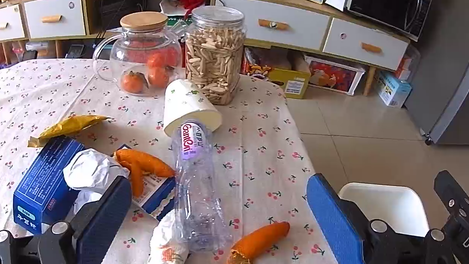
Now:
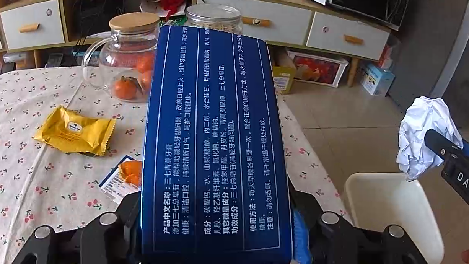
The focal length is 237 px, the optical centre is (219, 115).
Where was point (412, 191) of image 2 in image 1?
[412, 207]
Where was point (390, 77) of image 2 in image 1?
[406, 89]
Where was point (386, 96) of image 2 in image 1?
[402, 107]
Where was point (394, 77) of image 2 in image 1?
[411, 88]
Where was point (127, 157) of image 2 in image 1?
[124, 146]
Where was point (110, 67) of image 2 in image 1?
[122, 62]
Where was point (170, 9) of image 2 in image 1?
[189, 8]
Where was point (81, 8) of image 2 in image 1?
[103, 3]
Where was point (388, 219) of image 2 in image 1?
hidden
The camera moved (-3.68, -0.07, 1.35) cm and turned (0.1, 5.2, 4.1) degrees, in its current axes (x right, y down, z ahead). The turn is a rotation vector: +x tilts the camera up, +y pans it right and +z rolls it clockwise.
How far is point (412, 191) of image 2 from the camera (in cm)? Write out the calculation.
Same point in image 1: (412, 207)
Lens distortion: too large to triangulate
Estimated depth ≈ 36.5 cm
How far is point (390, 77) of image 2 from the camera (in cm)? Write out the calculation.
Same point in image 1: (406, 89)
Lens distortion: too large to triangulate
Estimated depth ≈ 107.9 cm
